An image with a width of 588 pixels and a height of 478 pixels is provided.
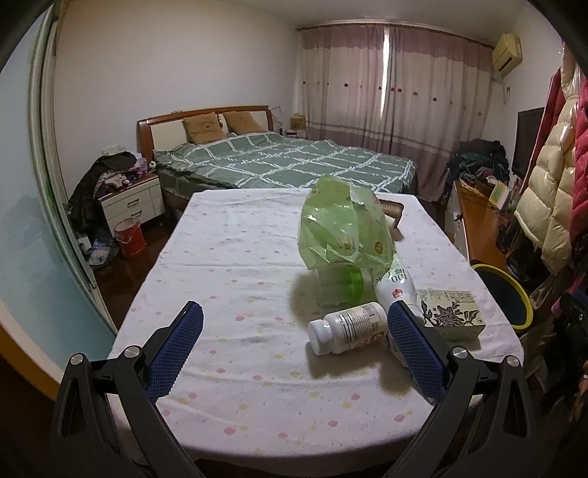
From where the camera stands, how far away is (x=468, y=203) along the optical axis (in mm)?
1220

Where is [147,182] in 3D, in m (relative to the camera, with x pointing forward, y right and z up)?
(1.616, -1.240, 0.519)

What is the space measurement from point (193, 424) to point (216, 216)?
0.428m

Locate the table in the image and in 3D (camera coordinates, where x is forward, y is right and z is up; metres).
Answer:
(228, 257), at (0.380, -0.109, -0.027)

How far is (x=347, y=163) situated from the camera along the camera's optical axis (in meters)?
1.706

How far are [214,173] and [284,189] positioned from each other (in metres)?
1.019

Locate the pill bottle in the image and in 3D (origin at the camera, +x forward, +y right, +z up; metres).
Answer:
(348,327), at (0.219, 0.059, -0.088)

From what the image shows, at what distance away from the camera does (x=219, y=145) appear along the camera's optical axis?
6.584ft

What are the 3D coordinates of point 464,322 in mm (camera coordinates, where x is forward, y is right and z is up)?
(221, 230, -106)

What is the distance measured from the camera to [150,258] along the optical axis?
4.985 ft

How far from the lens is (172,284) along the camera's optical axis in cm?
31.8

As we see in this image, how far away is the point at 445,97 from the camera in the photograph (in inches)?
77.50

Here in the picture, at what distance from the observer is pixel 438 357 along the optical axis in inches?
2.46

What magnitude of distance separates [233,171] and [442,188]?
2653 mm

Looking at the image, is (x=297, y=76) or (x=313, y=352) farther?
(x=297, y=76)

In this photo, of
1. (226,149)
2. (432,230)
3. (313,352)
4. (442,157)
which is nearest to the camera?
(313,352)

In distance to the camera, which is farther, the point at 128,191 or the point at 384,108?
the point at 384,108

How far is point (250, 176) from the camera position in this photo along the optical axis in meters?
1.324

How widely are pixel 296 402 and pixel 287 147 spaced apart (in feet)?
7.642
